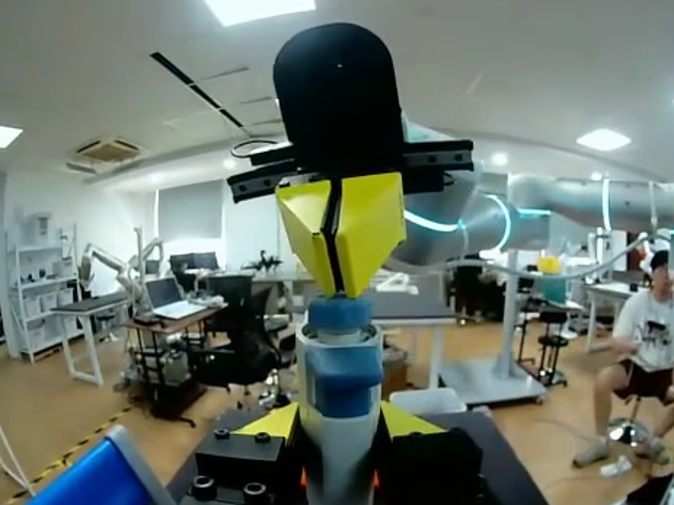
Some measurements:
Between pixel (131,319) and pixel (383,50), which is at greater depth? Tell me briefly.
My answer is pixel (131,319).
Identify the one closer to the camera: pixel (217,74) or pixel (469,335). Tell me briefly.
It's pixel (217,74).
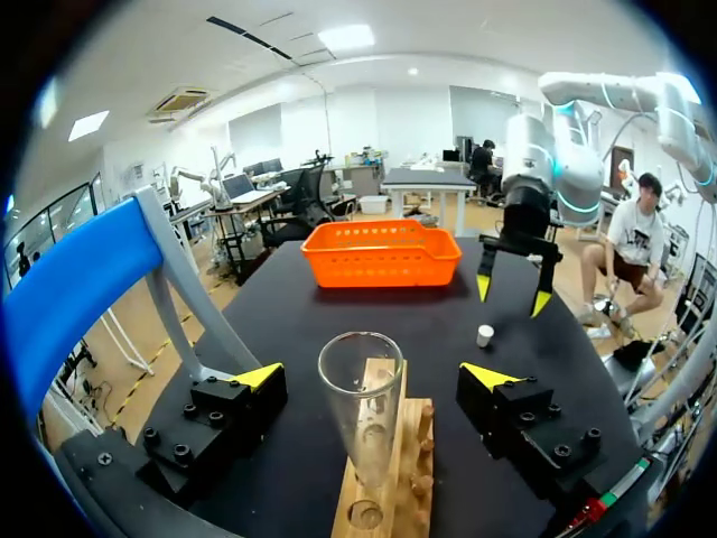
Between pixel (202,272) and pixel (437,120), which is at greater depth? Tell me briefly.
My answer is pixel (437,120).
Identify the one closer to the camera: pixel (445,165) or pixel (313,471). Tell me briefly.
It's pixel (313,471).
